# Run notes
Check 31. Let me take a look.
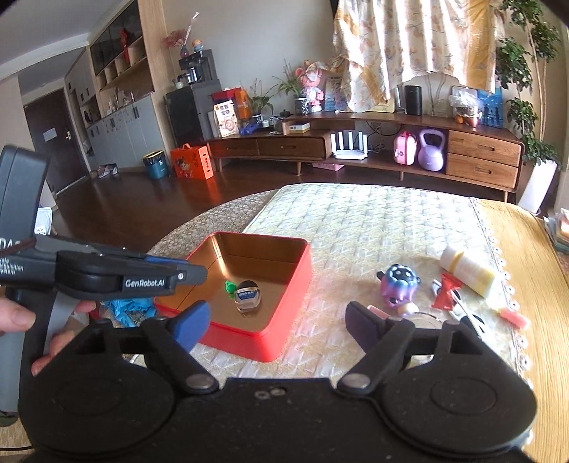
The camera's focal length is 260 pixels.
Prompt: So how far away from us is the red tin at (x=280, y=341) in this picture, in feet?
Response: 1.0ft

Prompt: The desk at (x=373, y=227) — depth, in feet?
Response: 1.6ft

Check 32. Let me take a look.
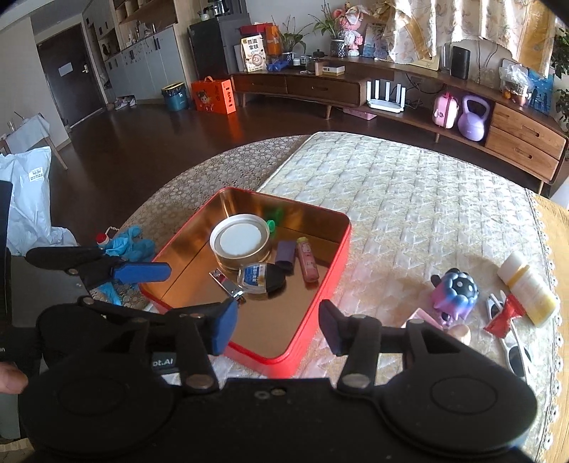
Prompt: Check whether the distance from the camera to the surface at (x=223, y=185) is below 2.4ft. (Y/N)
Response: Y

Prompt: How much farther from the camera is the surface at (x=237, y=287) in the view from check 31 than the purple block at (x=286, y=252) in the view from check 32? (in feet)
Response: 0.3ft

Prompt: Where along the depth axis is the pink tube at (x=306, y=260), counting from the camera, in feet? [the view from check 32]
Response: 1.0ft

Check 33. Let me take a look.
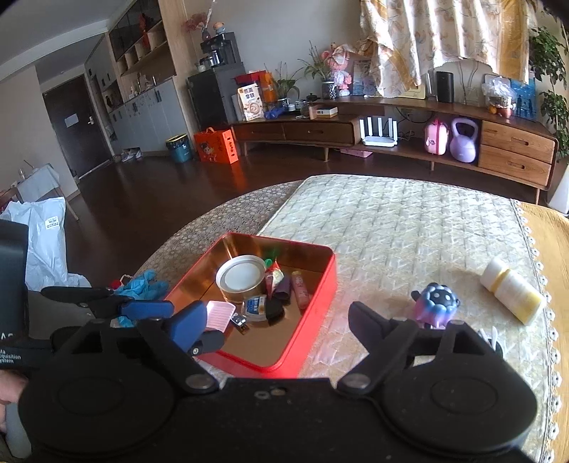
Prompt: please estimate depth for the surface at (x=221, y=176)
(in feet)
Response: 7.0ft

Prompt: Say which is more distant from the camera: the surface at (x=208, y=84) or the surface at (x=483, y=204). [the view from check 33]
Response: The surface at (x=208, y=84)

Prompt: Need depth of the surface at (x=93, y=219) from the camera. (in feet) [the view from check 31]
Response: 7.4ft

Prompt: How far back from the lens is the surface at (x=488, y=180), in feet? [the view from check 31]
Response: 4.0ft

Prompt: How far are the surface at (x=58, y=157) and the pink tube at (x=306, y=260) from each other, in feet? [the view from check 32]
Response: 10.1ft

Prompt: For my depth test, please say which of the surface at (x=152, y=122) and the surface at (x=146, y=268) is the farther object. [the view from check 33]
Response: The surface at (x=152, y=122)

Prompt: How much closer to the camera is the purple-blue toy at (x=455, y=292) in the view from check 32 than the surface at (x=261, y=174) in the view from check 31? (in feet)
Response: 6.5ft

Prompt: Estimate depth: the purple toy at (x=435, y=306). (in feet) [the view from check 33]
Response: 0.8ft

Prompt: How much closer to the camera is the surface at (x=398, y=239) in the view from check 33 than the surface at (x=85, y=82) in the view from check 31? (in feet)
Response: 8.1ft

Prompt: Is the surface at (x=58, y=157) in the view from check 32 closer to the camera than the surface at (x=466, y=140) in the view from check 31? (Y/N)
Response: N

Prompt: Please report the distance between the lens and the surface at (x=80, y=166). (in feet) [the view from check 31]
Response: 12.7ft

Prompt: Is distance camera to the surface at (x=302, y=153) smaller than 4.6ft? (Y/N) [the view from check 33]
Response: N

